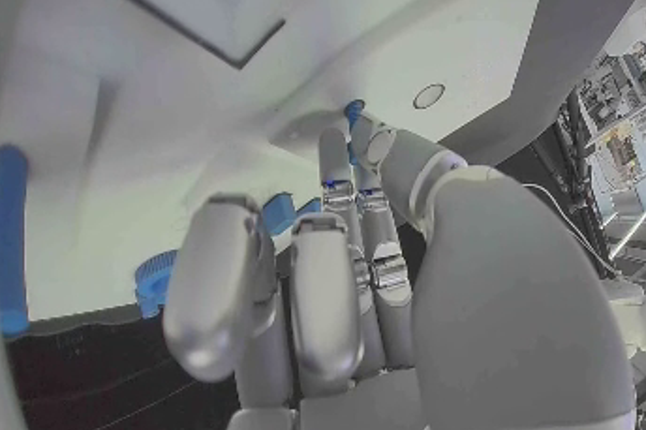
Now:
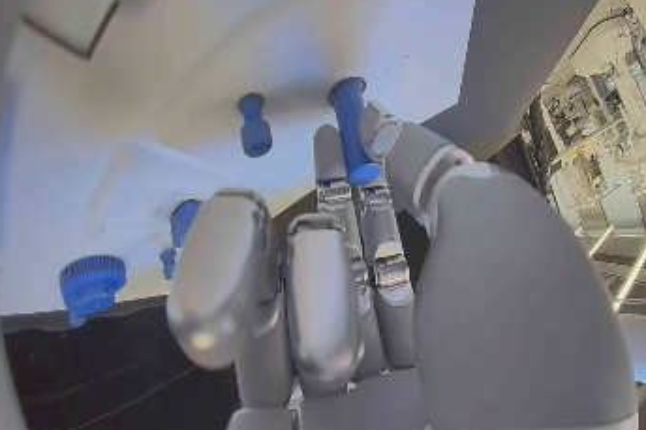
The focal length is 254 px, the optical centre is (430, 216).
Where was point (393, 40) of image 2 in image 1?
[469, 53]
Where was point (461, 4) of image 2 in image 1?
[523, 20]
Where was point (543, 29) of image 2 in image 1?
[585, 30]
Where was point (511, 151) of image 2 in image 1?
[548, 137]
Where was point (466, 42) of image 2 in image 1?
[523, 48]
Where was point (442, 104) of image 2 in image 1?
[497, 99]
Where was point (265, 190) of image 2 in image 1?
hidden
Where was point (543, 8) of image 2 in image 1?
[586, 14]
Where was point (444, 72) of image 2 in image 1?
[502, 74]
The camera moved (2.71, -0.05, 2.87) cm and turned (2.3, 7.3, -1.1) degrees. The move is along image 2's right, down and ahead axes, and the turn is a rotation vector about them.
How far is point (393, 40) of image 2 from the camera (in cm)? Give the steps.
Match in image 1: (469, 53)
Lens distortion: too large to triangulate
Depth ≈ 12.3 cm
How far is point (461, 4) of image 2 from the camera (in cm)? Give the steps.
Match in image 1: (523, 20)
Lens distortion: too large to triangulate
Depth ≈ 12.6 cm
